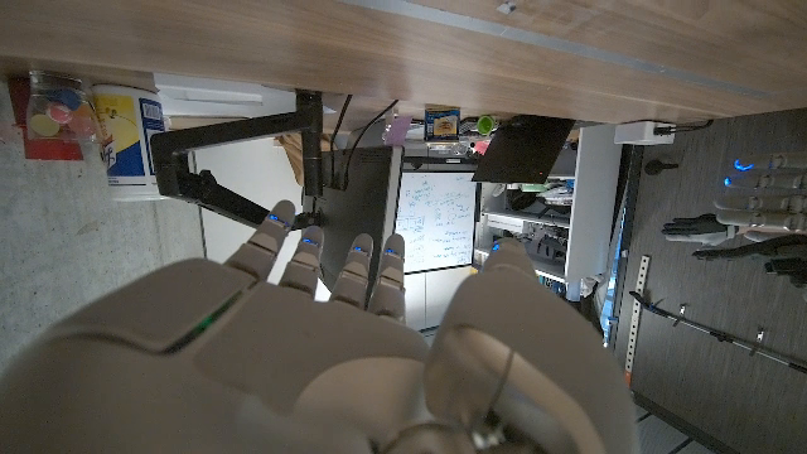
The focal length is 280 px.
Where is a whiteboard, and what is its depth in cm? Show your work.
Pixel: (438, 194)
Edge pixels: (436, 173), (436, 267)
Apparent span = 267 - 173 = 94 px
True span ≈ 74.6 cm
Distance from the camera = focal length × true span / apparent span = 280 × 74.6 / 94 = 222.2 cm
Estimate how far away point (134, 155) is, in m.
0.574
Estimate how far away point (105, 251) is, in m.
0.810
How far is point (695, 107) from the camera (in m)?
0.575
